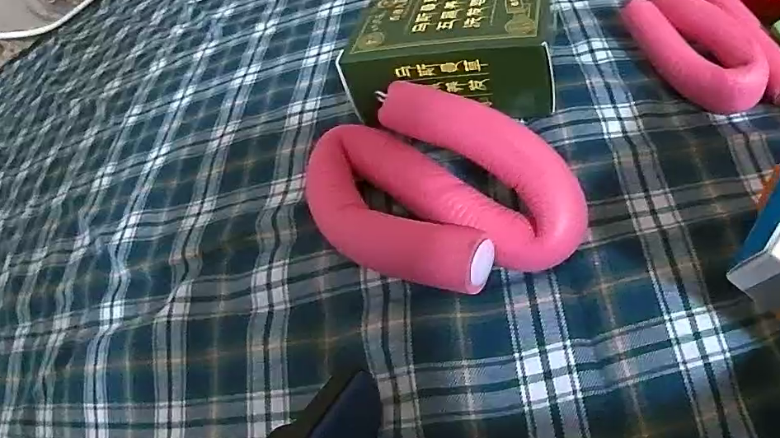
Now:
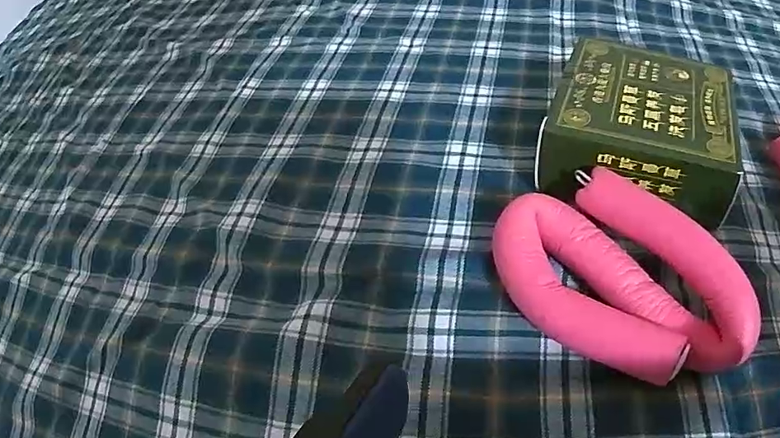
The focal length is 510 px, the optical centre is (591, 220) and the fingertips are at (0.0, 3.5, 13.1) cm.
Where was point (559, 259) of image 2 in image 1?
[371, 184]
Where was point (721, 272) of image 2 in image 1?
[525, 155]
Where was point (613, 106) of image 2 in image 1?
[410, 18]
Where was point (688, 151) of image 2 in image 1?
[483, 38]
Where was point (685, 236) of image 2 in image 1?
[484, 128]
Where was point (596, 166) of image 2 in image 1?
[394, 82]
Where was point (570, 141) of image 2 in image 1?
[365, 64]
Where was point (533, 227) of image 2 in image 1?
[338, 158]
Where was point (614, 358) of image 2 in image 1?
[416, 271]
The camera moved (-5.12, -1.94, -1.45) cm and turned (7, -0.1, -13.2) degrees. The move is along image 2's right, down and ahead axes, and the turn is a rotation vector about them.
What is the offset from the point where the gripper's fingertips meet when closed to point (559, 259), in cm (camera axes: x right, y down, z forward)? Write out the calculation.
Match in image 1: (371, 184)
Lens distortion: small
Without the rotation = (371, 184) rotated by (-7, 0.1, 13.2) degrees = (380, 197)
Disparity in x = 380 - 559 = -179 px
Pixels from centre = 380 - 591 = -211 px
Depth = (focal length * move right - pixels from centre * move ahead) / disparity = (510 * (-5.12) - (-211) * (-1.45)) / (-179) = (-2611.2 - 305.95) / (-179) = -2917.15 / (-179) = 16.3 cm
Right of the camera = (x - centre x) * depth / focal length = (559 - 591) * 16.3 / 510 = -1.0 cm
Down from the camera = (y - centre y) * depth / focal length = (259 - 220) * 16.3 / 510 = 1.2 cm
Offset = (right, down, depth) - fingertips = (-1.0, 1.2, 16.3) - (0.0, 3.5, 13.1) = (-1.0, -2.3, 3.2) cm
Between the fingers? no
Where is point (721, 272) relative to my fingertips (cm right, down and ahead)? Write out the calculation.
Match in image 1: (525, 155)
Lens distortion: small
Without the rotation = (525, 155) rotated by (-7, 0.1, 13.2) degrees = (536, 204)
Disparity in x = 536 - 721 = -185 px
Pixels from centre = 536 - 591 = -55 px
Depth = (focal length * move right - pixels from centre * move ahead) / disparity = (510 * (-5.12) - (-55) * (-1.45)) / (-185) = (-2611.2 - 79.75) / (-185) = -2690.95 / (-185) = 14.5 cm
Right of the camera = (x - centre x) * depth / focal length = (721 - 591) * 14.5 / 510 = 3.7 cm
Down from the camera = (y - centre y) * depth / focal length = (272 - 220) * 14.5 / 510 = 1.5 cm
Offset = (right, down, depth) - fingertips = (3.7, 1.5, 14.5) - (0.0, 3.5, 13.1) = (3.7, -2.0, 1.4) cm
Between the fingers? no
